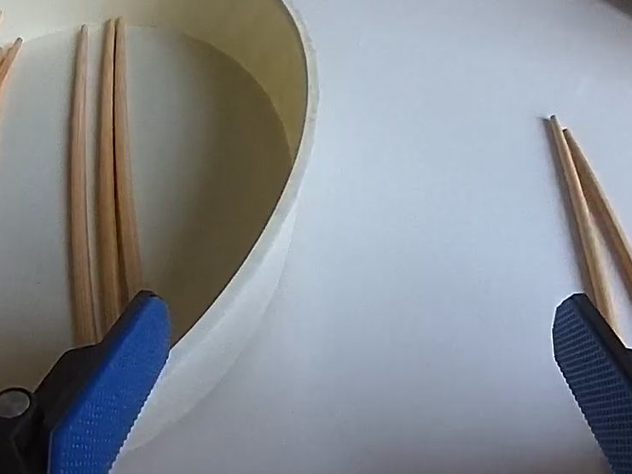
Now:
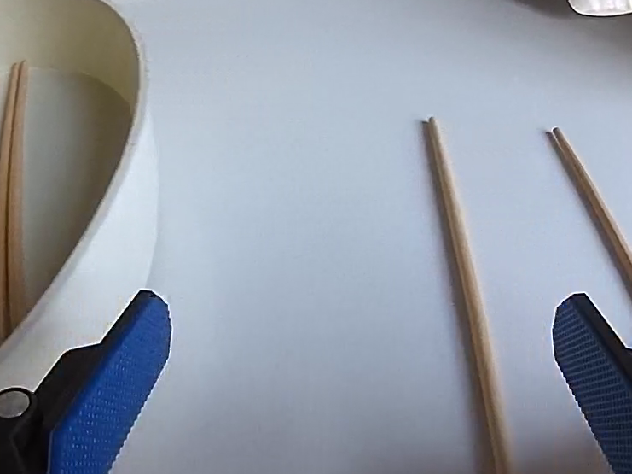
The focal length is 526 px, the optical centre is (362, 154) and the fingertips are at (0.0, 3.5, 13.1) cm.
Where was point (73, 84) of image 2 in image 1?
[180, 45]
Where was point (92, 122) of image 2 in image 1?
[205, 88]
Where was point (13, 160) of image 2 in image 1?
[117, 121]
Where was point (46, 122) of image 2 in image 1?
[150, 84]
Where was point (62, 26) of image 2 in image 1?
out of view
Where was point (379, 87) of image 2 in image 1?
[478, 81]
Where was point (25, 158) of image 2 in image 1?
[130, 120]
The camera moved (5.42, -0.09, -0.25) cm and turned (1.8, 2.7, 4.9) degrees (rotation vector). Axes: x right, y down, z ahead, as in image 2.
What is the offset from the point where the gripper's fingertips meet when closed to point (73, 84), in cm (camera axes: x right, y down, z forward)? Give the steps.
Match in image 1: (180, 45)
Lens distortion: too large to triangulate
Depth by eye ≈ 28.5 cm
Right of the camera ≈ -17.7 cm
Down from the camera ≈ -4.3 cm
Offset = (right, down, depth) - fingertips = (-17.7, -4.3, 28.5) - (0.0, 3.5, 13.1) = (-17.7, -7.8, 15.4) cm
Between the fingers? no
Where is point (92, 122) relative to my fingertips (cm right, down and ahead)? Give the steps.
Match in image 1: (205, 88)
Lens distortion: too large to triangulate
Depth by eye ≈ 26.3 cm
Right of the camera ≈ -14.9 cm
Down from the camera ≈ -1.8 cm
Offset = (right, down, depth) - fingertips = (-14.9, -1.8, 26.3) - (0.0, 3.5, 13.1) = (-14.9, -5.3, 13.2) cm
Between the fingers? no
